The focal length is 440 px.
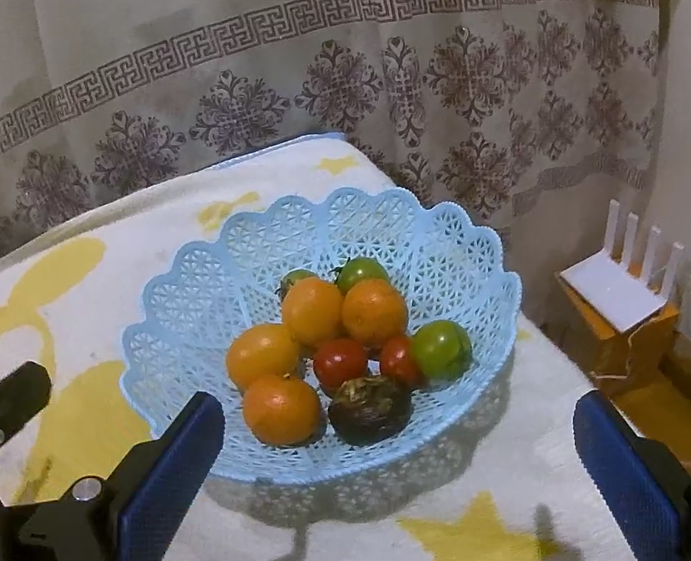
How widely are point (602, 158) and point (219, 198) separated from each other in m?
0.80

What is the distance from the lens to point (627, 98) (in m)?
0.68

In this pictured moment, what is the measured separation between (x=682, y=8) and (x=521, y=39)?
0.35 metres

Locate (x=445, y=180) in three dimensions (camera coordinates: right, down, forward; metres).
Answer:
(0.152, -0.155, 0.647)

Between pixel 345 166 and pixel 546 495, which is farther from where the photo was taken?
pixel 345 166

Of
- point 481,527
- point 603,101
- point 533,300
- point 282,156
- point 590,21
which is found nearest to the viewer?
point 481,527

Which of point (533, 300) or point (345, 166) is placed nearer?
point (345, 166)

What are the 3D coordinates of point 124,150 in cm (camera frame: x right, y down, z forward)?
(-31.4, -17.7, 53.8)

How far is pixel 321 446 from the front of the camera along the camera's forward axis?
0.676 ft

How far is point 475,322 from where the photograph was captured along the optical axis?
0.23 m

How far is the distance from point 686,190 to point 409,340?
2.714 feet

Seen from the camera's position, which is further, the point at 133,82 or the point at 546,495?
the point at 133,82

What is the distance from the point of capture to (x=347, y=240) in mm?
309

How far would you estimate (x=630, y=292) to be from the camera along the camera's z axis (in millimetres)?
793

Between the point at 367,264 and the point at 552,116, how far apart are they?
63.4 cm

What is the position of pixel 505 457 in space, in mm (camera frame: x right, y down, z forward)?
(73, 84, 184)

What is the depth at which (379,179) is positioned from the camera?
418 mm

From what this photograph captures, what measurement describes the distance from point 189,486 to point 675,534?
102 mm

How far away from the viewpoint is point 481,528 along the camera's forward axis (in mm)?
160

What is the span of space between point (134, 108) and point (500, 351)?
555 mm

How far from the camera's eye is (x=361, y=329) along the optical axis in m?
0.23

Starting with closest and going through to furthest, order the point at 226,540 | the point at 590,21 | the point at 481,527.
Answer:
1. the point at 481,527
2. the point at 226,540
3. the point at 590,21

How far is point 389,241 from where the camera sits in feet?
0.97
